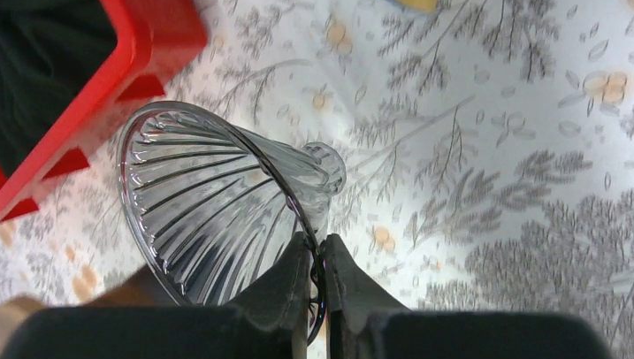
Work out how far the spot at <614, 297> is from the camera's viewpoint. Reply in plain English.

In camera coordinates, the spot at <614, 297> has a depth of 19.5 centimeters.

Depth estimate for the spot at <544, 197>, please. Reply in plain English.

The z-distance from the camera to the spot at <544, 197> is 20.0 centimeters.

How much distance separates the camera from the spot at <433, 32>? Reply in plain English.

Along the camera's viewing axis, the spot at <433, 32> is 20.5 centimeters out.

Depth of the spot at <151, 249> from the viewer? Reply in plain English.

Relative to the camera, the spot at <151, 249> sits at a depth of 17.9 centimeters.

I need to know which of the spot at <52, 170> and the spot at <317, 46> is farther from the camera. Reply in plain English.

From the camera's viewpoint, the farther of the spot at <52, 170> and the spot at <317, 46> is the spot at <52, 170>.

